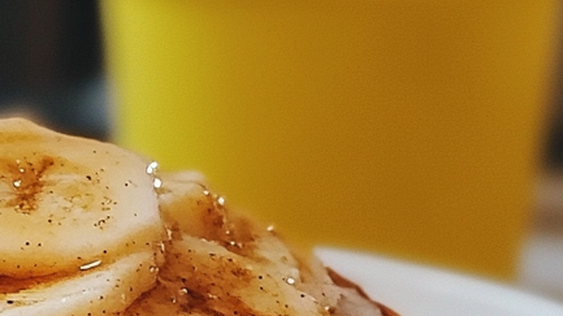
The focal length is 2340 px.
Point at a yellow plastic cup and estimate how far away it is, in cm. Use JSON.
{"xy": [346, 70], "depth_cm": 48.1}
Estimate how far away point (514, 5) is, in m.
0.48
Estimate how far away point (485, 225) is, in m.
0.50
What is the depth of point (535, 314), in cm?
37.4
